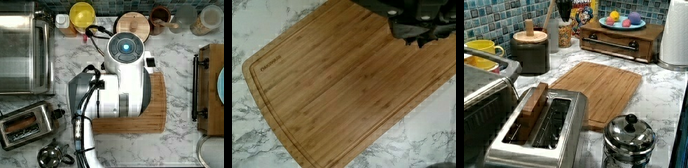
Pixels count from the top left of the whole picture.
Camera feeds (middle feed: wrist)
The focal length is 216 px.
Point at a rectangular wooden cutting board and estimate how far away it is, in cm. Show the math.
Pixel: (358, 84)
Edges: (312, 12), (398, 120)
Span in pixels = sqrt((398 - 312)^2 + (120 - 12)^2) = 138 px
Physical span: about 29.6 cm
Depth = focal length * physical span / span in pixels = 216 * 29.6 / 138 = 46.3 cm
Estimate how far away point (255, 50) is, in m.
0.467
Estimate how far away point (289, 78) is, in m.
0.446
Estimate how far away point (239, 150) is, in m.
0.427
